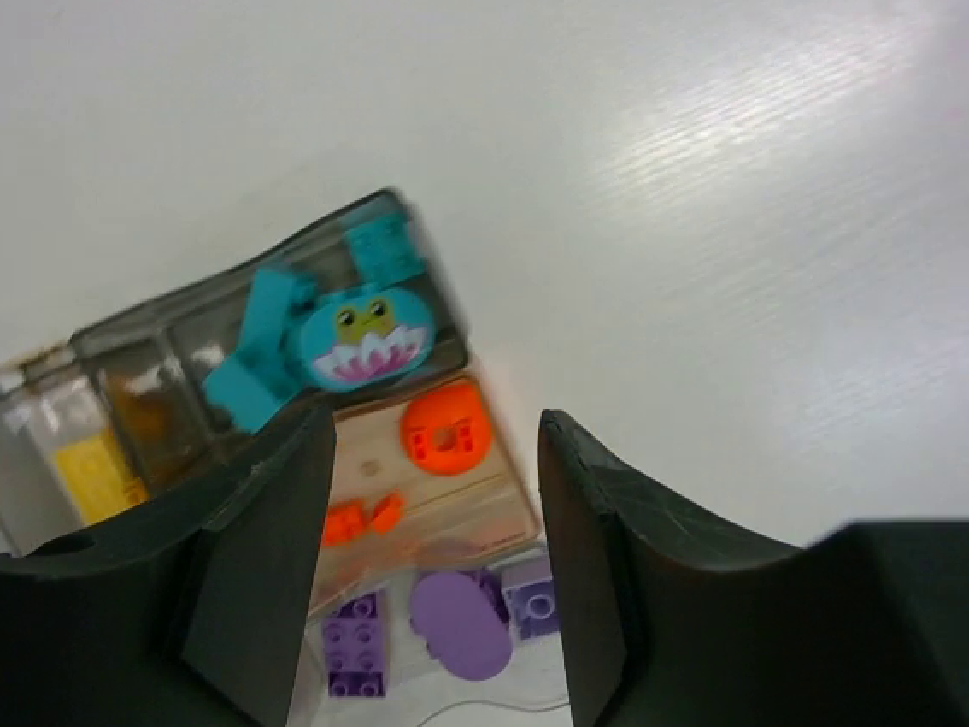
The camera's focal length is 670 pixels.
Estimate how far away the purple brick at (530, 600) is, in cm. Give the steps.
Actual size ≈ 3.7 cm
Edges: (523, 563), (537, 635)
Size in the image = √((537 - 523)² + (635 - 563)²) = 73 px
Distance = focal length · actual size / size in the image = 670 · 3.7 / 73 = 34.0 cm
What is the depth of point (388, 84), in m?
0.320
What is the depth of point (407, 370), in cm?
30.3
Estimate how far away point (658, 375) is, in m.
0.336
